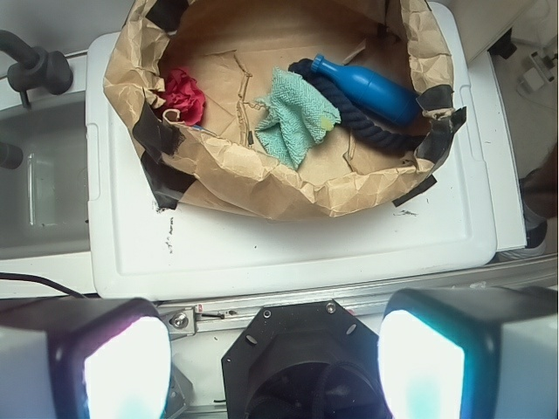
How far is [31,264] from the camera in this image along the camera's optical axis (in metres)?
0.315

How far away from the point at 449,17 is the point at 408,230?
9.83 inches

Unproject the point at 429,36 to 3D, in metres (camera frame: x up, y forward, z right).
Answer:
(0.132, 0.201, 0.122)

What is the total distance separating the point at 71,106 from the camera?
32.8 centimetres

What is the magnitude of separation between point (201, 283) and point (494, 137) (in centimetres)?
35.0

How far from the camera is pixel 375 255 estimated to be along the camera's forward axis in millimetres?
287

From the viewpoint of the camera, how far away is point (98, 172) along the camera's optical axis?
30.5cm

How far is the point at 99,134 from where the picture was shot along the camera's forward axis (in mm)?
308

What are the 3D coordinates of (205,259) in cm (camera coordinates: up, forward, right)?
(-4.7, 29.1, -6.0)

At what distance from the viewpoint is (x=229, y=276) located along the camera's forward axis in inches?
11.36

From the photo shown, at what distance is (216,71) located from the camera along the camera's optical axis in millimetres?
298

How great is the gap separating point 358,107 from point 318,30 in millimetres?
98

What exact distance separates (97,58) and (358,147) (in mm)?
309

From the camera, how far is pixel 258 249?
291mm
